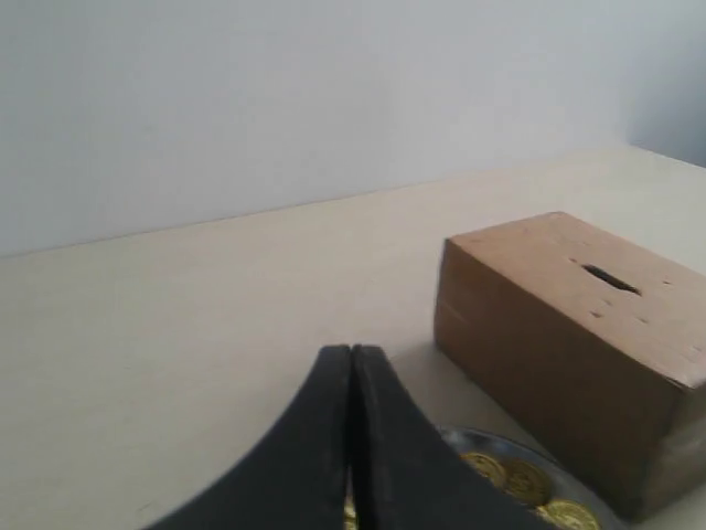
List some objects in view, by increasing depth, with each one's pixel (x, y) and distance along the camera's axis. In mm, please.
1. brown cardboard box: [592, 339], 320 mm
2. gold coin: [525, 481], 342 mm
3. round metal plate: [460, 440], 368 mm

